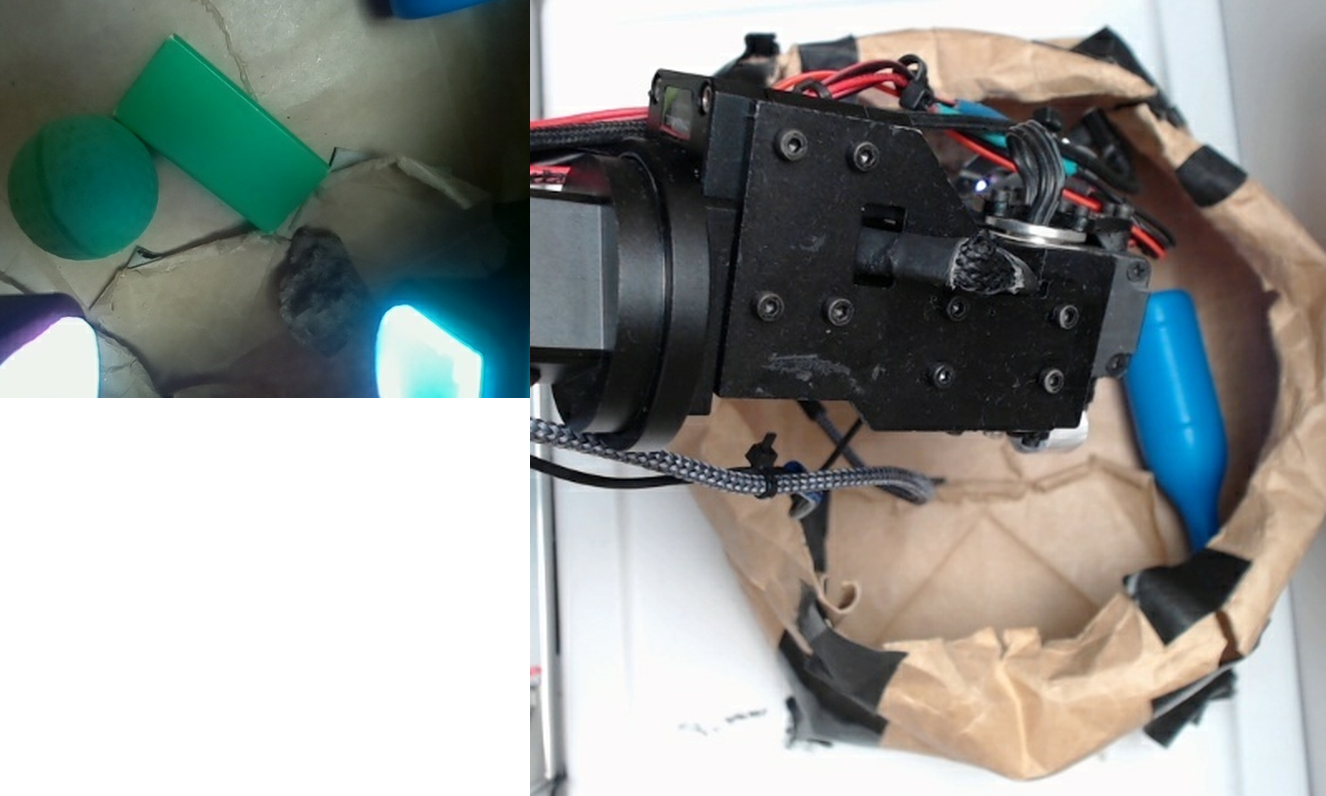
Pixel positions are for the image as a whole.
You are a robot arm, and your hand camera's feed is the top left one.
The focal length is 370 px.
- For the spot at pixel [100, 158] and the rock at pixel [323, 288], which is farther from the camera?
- The rock at pixel [323, 288].
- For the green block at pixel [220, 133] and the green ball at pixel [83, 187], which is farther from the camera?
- The green block.
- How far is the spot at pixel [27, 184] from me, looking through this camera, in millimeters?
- Around 79 millimeters.
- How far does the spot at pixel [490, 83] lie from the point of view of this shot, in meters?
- Around 0.128 meters.
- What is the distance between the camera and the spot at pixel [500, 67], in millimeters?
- Around 125 millimeters.
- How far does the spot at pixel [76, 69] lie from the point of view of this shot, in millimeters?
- Around 101 millimeters.
